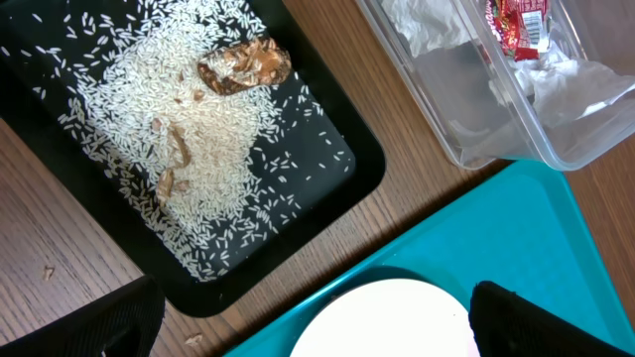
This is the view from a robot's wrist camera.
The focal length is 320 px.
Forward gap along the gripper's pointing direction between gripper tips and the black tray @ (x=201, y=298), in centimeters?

Around 10.6 centimeters.

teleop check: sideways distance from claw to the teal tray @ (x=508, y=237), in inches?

Right 7.4 inches.

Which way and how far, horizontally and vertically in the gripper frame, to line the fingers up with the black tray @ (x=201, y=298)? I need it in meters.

Left 0.088 meters / down 0.115 meters.

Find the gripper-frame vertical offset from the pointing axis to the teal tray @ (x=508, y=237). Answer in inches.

Down 4.7 inches.

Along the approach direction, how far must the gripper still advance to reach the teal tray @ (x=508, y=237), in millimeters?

Around 190 millimeters.

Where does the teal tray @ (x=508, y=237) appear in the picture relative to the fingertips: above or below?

Above.

